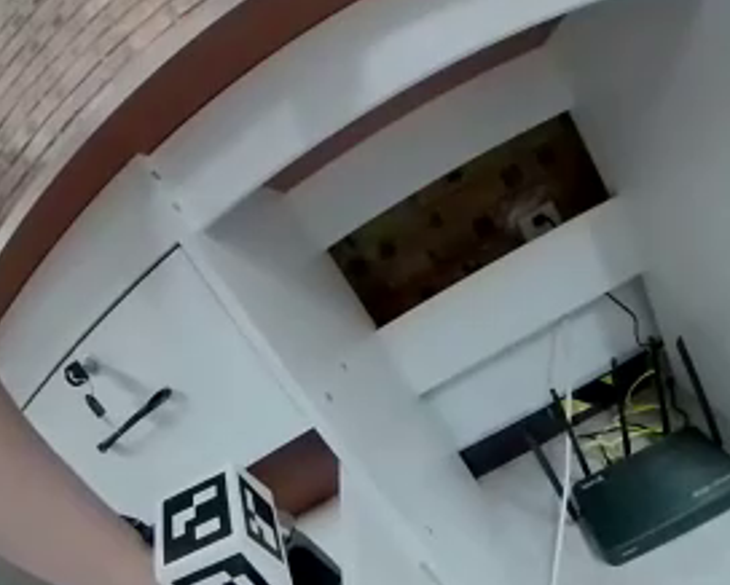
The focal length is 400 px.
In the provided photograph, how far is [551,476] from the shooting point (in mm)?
539

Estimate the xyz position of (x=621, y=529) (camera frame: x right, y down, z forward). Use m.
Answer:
(0.377, 0.330, 0.451)

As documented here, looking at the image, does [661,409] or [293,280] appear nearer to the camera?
[293,280]

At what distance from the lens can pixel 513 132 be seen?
676 mm

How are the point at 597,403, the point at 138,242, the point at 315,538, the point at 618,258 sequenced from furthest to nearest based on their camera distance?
the point at 597,403 > the point at 618,258 > the point at 315,538 > the point at 138,242

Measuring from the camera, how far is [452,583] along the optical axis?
34.2cm

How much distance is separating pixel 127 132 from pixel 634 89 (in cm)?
56.7

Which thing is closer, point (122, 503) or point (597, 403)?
point (122, 503)

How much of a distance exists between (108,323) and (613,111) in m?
0.690

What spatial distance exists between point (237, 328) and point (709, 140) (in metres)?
0.535

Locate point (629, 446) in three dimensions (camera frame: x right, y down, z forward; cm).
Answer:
(46.3, 24.8, 58.3)

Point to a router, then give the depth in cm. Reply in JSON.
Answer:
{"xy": [661, 495], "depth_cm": 46.1}

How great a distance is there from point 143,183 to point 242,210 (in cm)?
15.8

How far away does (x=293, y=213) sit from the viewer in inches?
28.57

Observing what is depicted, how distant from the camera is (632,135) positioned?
0.533 metres

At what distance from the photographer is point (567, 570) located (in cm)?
47.8

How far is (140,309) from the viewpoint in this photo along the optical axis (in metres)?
0.340

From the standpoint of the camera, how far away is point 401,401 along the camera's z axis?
2.046 ft
